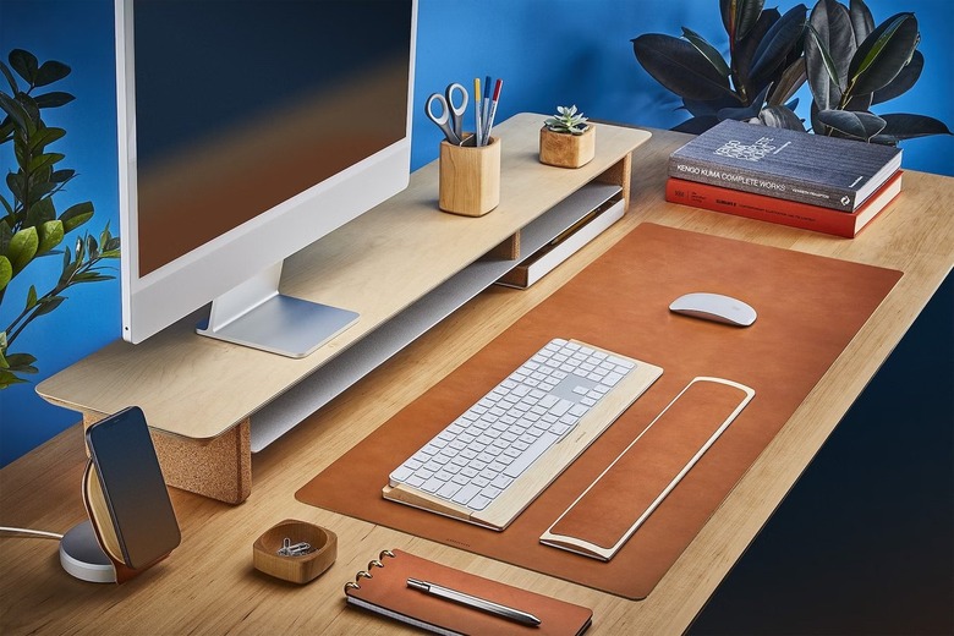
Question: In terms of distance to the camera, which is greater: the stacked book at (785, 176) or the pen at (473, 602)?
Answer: I think the stacked book.

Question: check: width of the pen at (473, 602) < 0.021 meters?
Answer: Yes

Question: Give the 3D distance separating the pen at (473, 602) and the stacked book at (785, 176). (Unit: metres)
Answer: I'd say 1.14 meters.

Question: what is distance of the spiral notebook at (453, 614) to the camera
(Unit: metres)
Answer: The spiral notebook at (453, 614) sits about 1.83 meters away.

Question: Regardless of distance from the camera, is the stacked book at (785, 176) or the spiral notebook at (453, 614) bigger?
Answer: The bigger one is the stacked book.

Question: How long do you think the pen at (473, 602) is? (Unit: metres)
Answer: Somewhere around 0.13 meters.

